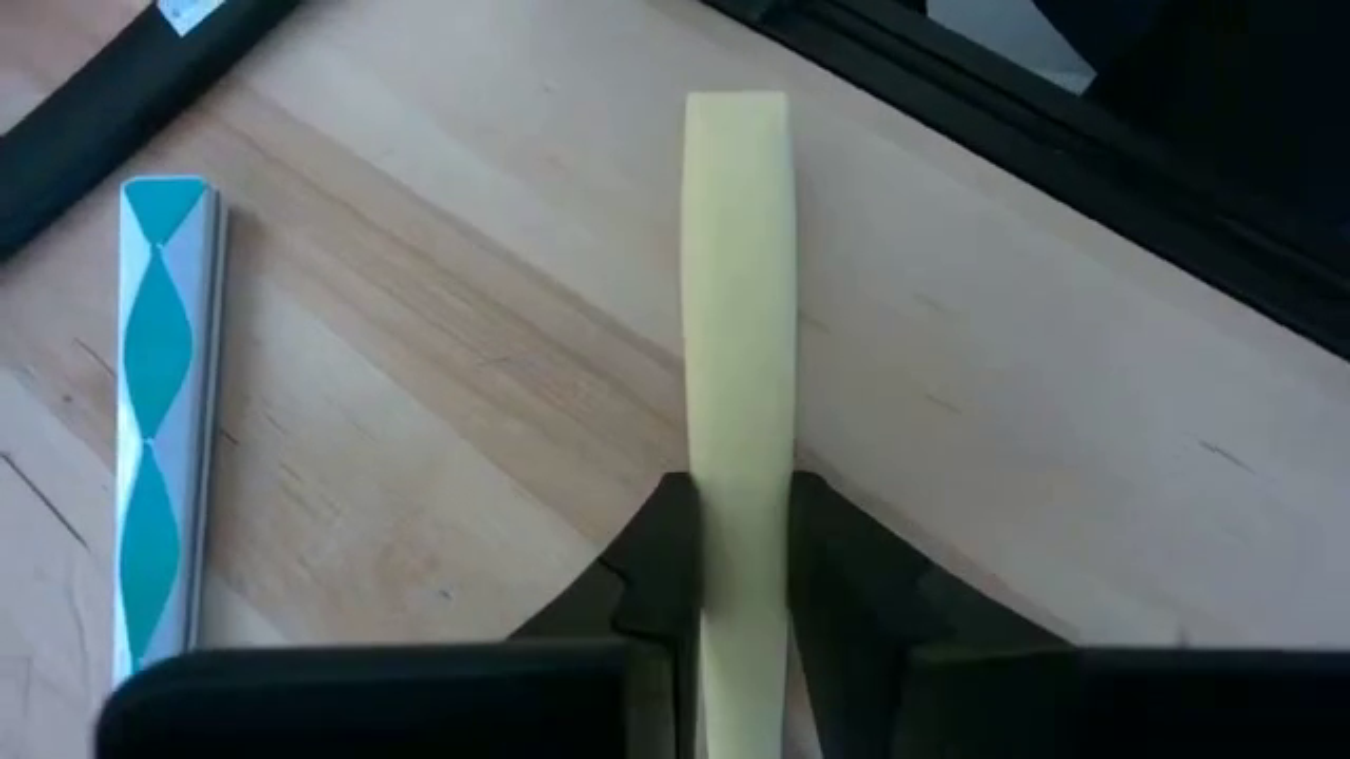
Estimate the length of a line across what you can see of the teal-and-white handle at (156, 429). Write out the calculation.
Actual size ≈ 1.2 cm
Edge pixels: (118, 429), (205, 430)
Size in pixels = √((205 - 118)² + (430 - 429)²) = 87 px
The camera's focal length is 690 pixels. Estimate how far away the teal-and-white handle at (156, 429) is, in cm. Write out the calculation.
Depth = focal length · actual size / size in pixels = 690 · 1.2 / 87 = 9.5 cm
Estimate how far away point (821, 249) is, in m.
0.095
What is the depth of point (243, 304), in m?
0.099
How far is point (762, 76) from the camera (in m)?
0.101
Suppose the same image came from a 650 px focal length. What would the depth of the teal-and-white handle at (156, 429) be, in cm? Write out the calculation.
Depth = focal length · actual size / size in pixels = 650 · 1.2 / 87 = 9.0 cm
